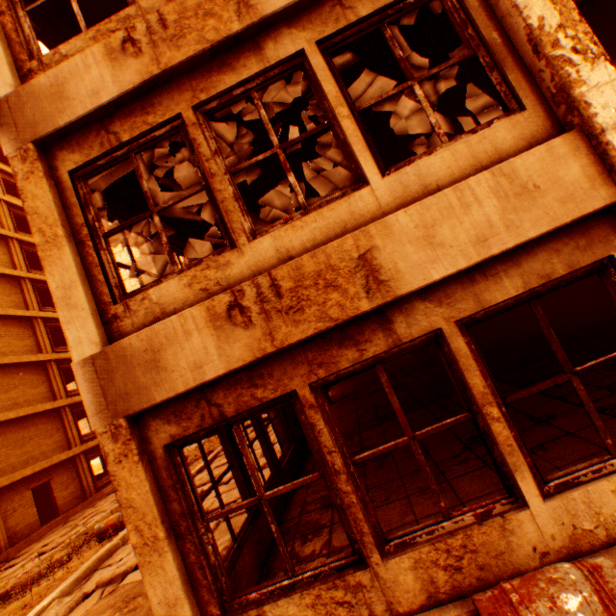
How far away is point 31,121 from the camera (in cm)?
324

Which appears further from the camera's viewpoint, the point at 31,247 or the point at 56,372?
the point at 31,247

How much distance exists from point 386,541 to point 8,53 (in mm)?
6359

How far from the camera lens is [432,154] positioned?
2.85 m

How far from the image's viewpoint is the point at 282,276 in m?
2.75

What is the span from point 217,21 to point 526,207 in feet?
11.2

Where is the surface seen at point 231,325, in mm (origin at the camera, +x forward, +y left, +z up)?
(2771, 689, -160)

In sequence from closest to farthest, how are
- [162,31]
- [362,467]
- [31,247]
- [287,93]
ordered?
1. [162,31]
2. [287,93]
3. [362,467]
4. [31,247]

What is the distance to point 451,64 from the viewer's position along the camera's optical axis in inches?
115

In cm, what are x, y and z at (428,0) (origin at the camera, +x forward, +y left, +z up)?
(301, -118, 301)

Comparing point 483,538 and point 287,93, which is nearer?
point 483,538

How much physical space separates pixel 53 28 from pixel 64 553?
1298 centimetres

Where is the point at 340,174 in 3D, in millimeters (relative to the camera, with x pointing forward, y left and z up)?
(7039, -737, 3047)

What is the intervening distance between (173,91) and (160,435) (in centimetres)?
345

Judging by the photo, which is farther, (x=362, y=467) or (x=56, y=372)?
(x=56, y=372)

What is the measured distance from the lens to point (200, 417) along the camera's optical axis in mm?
2861

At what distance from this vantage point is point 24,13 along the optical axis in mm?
3627

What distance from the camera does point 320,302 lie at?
269 cm

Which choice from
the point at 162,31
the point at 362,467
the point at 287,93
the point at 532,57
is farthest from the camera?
the point at 362,467

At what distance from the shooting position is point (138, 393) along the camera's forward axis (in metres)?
2.83

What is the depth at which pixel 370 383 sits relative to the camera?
13.1 metres

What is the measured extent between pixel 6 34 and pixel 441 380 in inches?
410

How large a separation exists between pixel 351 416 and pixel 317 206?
300 inches
